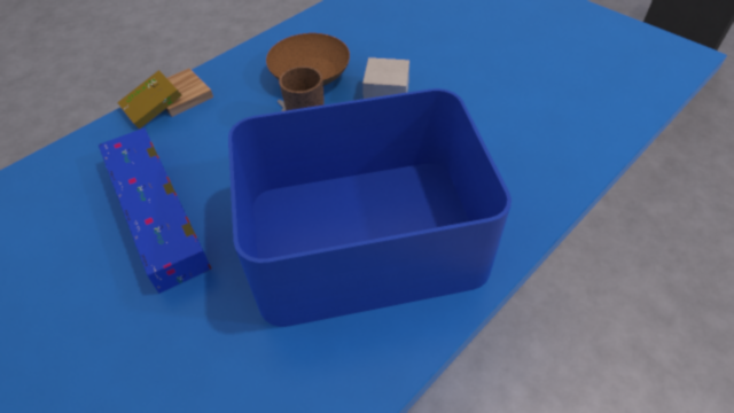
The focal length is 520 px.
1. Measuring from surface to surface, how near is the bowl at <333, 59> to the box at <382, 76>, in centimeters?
3 centimeters
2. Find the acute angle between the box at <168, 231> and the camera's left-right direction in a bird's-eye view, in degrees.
59 deg
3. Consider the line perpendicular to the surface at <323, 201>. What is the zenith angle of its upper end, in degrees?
0 deg
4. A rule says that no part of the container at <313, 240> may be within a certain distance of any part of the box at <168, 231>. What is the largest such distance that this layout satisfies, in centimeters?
5 centimeters
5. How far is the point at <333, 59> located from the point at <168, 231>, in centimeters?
40 centimeters
